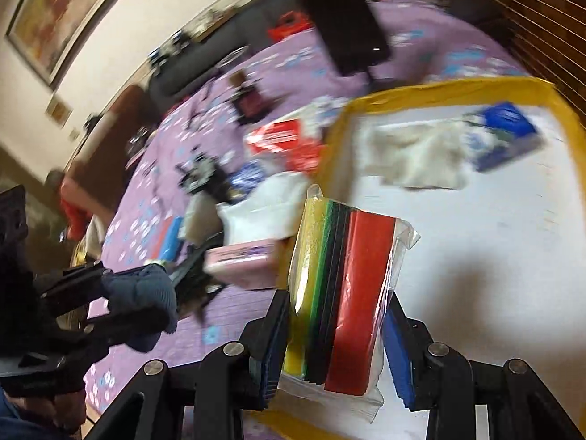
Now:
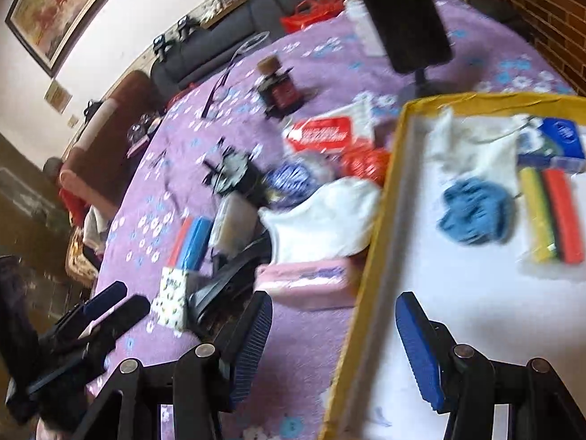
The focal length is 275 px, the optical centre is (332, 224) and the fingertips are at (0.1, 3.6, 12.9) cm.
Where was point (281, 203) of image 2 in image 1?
[240, 200]
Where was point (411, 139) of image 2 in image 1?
[351, 134]
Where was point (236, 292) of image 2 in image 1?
[198, 276]
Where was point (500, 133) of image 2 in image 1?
[439, 120]
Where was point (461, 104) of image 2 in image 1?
[400, 98]
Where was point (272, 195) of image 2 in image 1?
[234, 192]
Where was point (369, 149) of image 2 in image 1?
[313, 146]
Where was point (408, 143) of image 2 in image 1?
[346, 138]
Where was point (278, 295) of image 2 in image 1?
[221, 272]
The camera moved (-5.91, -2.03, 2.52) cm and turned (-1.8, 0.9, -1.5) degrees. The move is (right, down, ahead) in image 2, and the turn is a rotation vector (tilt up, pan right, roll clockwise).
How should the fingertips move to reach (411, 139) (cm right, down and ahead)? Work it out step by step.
Same point in image 1: (351, 134)
Lens distortion: small
With the camera's turn undone = (351, 134) rotated by (1.8, -0.9, 1.5) degrees = (349, 125)
Shift in x = 349 - 411 = -62 px
Pixels from centre = 349 - 332 = 17 px
Depth = (focal length · move right - pixels from centre · move ahead) / shift = (275 · (-5.91) - 17 · 2.52) / (-62) = (-1625.25 - 42.84) / (-62) = -1668.09 / (-62) = 26.9 cm
Right of the camera ≈ 8.3 cm
Down from the camera ≈ -8.9 cm
Offset = (right, down, depth) - fingertips = (8.3, -8.9, 26.9) - (0.1, 3.6, 12.9) = (8.2, -12.5, 14.0) cm
Would the fingertips close on that exact spot? no
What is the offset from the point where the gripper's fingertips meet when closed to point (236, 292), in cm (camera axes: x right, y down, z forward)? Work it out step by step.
Same point in image 1: (198, 276)
Lens distortion: too large to triangulate
Estimated depth ≈ 24.2 cm
Right of the camera ≈ -9.0 cm
Down from the camera ≈ 6.3 cm
Offset = (right, down, depth) - fingertips = (-9.0, 6.3, 24.2) - (0.1, 3.6, 12.9) = (-9.1, 2.7, 11.3) cm
Would the fingertips close on that exact spot? no
